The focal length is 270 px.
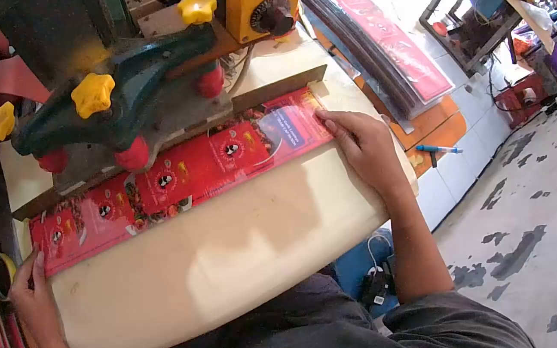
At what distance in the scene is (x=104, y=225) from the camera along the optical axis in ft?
1.027

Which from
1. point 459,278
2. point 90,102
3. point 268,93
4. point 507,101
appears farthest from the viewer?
point 507,101

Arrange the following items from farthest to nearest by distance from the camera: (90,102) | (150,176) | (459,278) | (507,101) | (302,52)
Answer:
(507,101), (459,278), (302,52), (150,176), (90,102)

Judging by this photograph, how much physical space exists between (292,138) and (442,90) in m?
0.303

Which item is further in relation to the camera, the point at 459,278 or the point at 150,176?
the point at 459,278

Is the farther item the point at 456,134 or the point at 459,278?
the point at 459,278

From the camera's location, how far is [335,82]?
1.455 feet

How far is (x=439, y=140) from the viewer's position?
0.444m

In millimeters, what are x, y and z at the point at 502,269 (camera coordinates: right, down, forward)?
(661, 295, 533)

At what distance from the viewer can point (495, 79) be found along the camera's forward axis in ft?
6.395

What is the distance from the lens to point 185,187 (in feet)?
1.140

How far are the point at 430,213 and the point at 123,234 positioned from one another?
149.8 cm

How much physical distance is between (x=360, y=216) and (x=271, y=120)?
200 mm

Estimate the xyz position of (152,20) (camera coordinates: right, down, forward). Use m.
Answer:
(-0.149, -0.179, 0.247)

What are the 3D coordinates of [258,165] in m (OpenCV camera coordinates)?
(-0.029, -0.012, 0.374)

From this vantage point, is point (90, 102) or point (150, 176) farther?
point (150, 176)

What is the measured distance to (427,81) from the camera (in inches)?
15.97

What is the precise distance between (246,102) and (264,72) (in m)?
0.068

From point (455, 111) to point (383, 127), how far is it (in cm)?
28.3

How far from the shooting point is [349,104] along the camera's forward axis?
43.0 centimetres

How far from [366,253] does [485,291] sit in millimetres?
393

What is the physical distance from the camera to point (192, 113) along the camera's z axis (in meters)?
0.295

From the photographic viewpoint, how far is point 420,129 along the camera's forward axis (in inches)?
17.62
